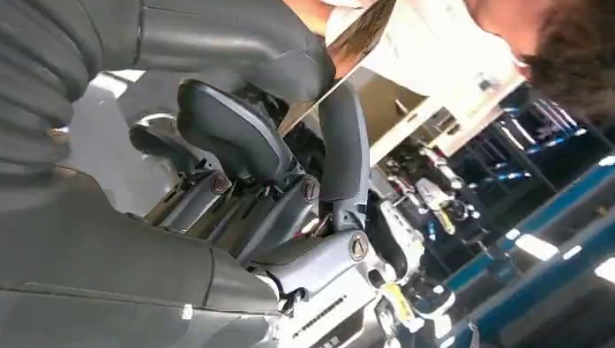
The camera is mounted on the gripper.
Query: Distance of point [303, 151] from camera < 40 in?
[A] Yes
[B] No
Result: [B] No
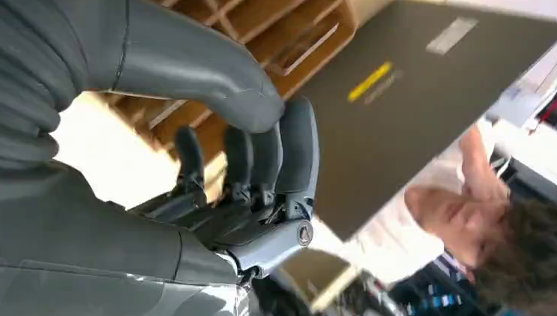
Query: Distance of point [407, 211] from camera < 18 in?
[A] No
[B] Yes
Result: [A] No
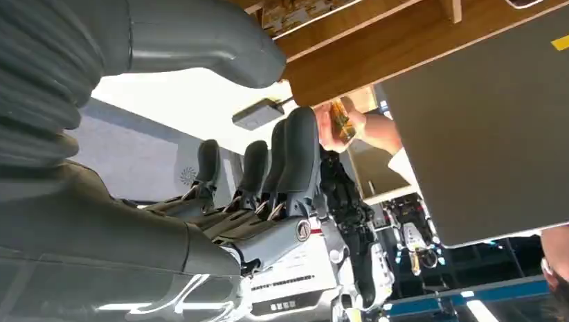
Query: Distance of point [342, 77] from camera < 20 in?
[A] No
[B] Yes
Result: [B] Yes
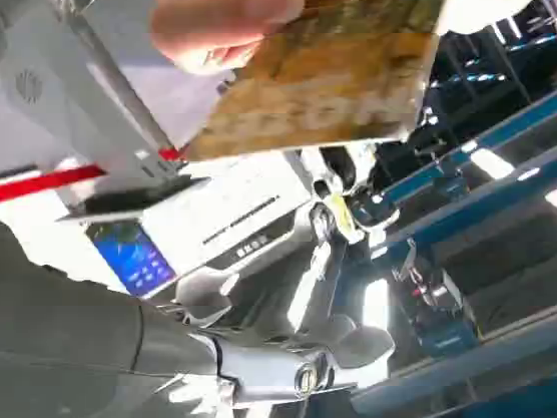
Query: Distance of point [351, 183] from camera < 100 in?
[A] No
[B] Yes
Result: [B] Yes
